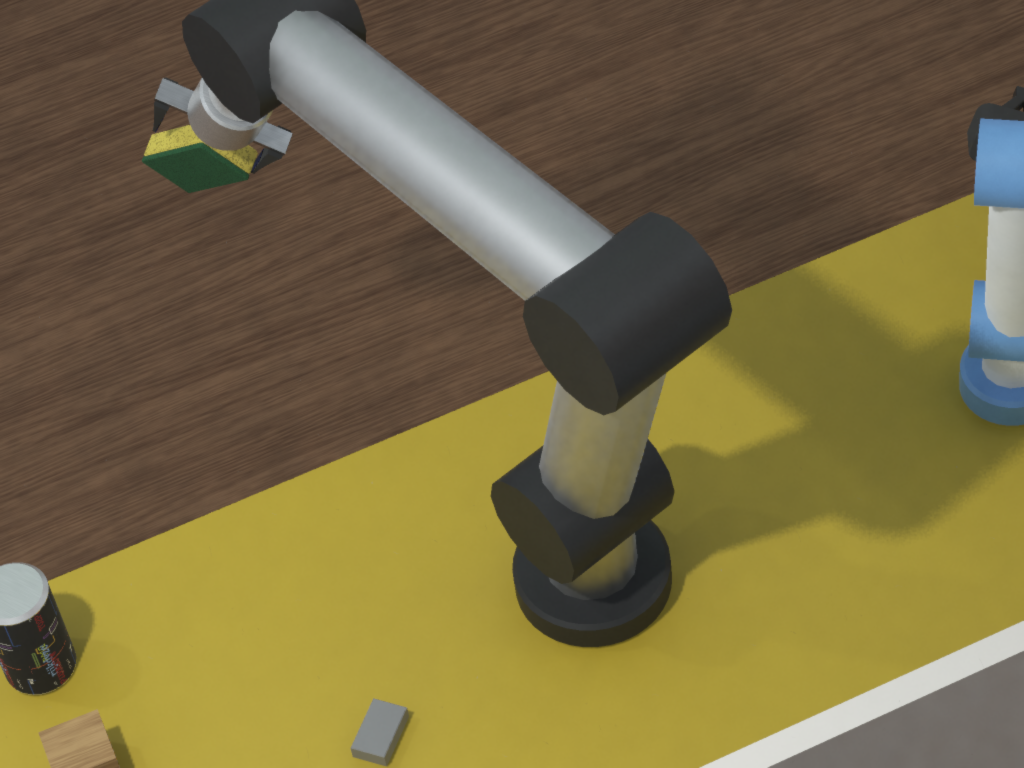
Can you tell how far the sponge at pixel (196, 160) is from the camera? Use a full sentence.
Measured from the camera, the sponge at pixel (196, 160) is 8.8 feet away.
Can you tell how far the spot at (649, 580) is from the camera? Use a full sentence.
Measured from the camera, the spot at (649, 580) is 8.3 feet away.
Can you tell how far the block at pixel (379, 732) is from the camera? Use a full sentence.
Measured from the camera, the block at pixel (379, 732) is 8.1 feet away.
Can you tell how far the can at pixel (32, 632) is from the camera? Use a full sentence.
Measured from the camera, the can at pixel (32, 632) is 8.1 feet away.
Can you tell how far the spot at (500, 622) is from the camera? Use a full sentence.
Measured from the camera, the spot at (500, 622) is 8.4 feet away.
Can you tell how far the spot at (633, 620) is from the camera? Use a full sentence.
Measured from the camera, the spot at (633, 620) is 8.2 feet away.
